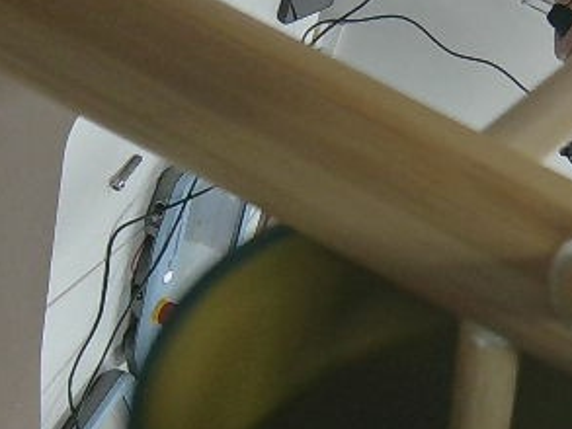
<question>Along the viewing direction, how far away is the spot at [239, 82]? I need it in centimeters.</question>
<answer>about 12.2 cm</answer>
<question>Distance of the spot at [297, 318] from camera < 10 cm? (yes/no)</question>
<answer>no</answer>
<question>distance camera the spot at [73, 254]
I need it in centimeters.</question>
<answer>about 84.4 cm</answer>
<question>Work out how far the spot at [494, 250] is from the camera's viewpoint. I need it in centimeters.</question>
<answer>about 11.3 cm</answer>
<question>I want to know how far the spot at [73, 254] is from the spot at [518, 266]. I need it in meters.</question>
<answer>about 0.764 m</answer>
